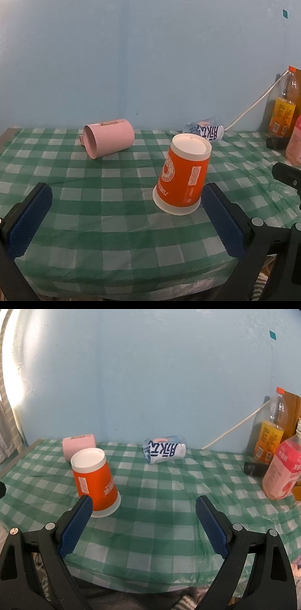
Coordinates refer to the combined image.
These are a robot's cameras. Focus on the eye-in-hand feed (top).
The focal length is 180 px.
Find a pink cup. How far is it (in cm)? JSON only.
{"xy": [107, 136], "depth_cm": 36.1}
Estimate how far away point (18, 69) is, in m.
0.420
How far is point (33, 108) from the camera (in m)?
0.475
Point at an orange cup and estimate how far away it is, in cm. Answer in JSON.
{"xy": [183, 173], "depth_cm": 23.4}
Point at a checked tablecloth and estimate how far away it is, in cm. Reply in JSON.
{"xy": [98, 197], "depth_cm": 28.6}
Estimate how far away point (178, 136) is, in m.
0.260
